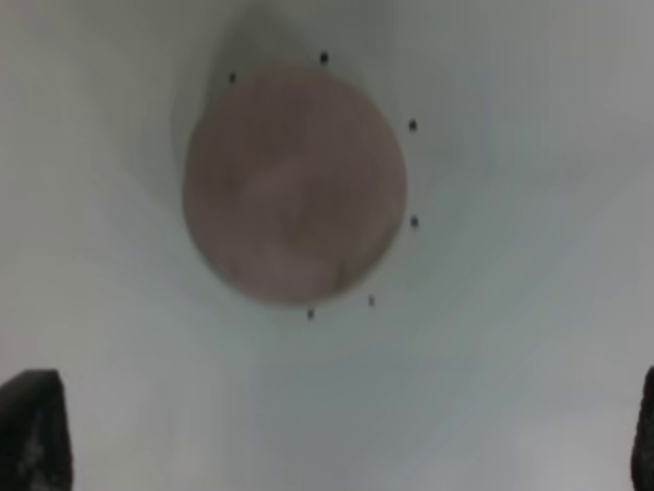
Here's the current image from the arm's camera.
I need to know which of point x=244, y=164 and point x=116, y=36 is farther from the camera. point x=116, y=36
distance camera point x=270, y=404 27.4 centimetres
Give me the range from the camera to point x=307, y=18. 26.1 centimetres
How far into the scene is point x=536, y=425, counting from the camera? 27.3 centimetres
